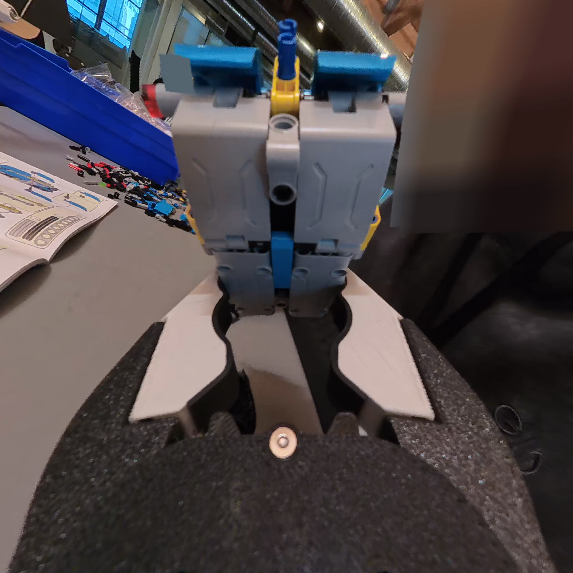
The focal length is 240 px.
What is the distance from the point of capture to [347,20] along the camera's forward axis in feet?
9.124

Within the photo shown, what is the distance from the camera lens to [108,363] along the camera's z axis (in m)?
0.162

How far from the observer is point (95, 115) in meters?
0.436

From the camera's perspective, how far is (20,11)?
12.49 inches

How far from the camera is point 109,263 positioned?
24.1cm

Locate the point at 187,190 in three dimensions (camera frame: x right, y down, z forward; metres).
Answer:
(-0.030, -0.029, 0.073)

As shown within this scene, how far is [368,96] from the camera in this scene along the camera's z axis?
68 mm

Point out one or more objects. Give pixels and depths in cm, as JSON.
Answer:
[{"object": "grey table", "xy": [102, 310], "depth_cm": 19.3}, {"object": "blue pin", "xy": [286, 52], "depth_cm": 6.9}, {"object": "grey brick-built model", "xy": [282, 173], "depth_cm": 6.5}, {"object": "blue bin", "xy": [77, 102], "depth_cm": 42.2}, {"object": "open instruction booklet", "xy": [37, 211], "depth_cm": 22.2}]

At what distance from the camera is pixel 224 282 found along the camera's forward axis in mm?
109

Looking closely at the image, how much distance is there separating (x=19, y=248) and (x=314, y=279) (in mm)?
235

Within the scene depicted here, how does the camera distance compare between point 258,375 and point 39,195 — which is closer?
point 258,375

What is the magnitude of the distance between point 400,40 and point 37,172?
4.810 meters

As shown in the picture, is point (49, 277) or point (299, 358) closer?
point (49, 277)

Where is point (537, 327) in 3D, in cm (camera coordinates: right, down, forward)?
(24.4, 4.0, 23.5)

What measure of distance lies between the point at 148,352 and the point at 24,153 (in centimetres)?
43.4

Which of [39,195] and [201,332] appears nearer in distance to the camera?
[201,332]

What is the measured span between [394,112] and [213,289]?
90mm

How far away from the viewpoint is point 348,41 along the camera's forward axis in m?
3.025
